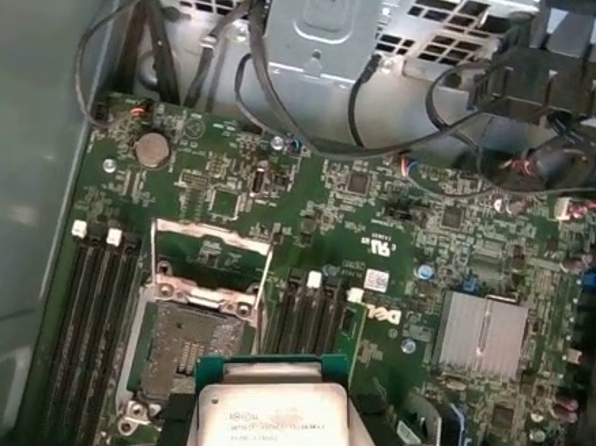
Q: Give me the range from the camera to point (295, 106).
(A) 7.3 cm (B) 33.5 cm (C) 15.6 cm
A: (B) 33.5 cm
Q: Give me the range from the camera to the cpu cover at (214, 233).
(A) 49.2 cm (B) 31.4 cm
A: (B) 31.4 cm
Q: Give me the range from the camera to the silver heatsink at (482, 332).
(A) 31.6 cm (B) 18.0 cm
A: (A) 31.6 cm
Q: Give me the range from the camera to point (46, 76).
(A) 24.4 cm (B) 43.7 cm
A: (A) 24.4 cm
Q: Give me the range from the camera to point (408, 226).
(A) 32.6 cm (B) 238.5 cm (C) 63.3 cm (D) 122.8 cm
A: (A) 32.6 cm
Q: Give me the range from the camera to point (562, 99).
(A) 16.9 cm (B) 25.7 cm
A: (B) 25.7 cm
